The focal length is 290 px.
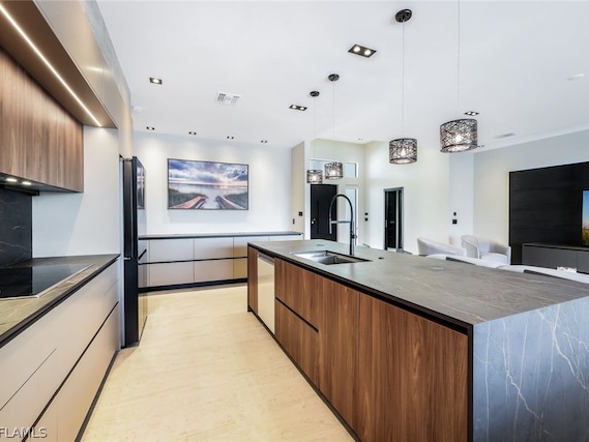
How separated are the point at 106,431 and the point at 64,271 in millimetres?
982

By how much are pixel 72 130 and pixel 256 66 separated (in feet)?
5.82

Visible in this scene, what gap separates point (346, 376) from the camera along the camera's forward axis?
159 centimetres

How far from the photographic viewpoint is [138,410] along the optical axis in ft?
6.19

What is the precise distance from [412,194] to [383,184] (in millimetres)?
840

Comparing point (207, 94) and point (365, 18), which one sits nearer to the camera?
point (365, 18)

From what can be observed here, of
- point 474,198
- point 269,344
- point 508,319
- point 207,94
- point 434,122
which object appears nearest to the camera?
point 508,319

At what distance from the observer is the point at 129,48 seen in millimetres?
2708

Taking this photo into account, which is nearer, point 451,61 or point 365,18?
point 365,18

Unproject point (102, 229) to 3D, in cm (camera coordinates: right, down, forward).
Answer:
(-173, 7, 266)

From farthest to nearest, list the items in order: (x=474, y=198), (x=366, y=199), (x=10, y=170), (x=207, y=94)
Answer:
(x=366, y=199)
(x=474, y=198)
(x=207, y=94)
(x=10, y=170)

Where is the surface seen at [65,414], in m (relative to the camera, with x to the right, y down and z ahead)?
(-1.10, 0.93, 1.42)

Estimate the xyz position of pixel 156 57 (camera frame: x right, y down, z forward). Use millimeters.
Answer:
(-1340, -1600, 2848)

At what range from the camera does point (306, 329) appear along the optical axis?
2088mm

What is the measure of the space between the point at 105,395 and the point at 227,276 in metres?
3.16

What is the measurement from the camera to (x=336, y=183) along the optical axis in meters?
7.89

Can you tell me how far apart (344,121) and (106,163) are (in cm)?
352

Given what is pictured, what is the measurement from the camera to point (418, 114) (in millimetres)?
4438

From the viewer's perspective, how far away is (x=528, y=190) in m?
5.65

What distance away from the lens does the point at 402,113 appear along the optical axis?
4425 mm

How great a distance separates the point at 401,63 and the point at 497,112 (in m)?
2.40

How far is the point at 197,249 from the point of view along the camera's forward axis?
500cm

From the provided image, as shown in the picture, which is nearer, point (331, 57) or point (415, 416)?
point (415, 416)
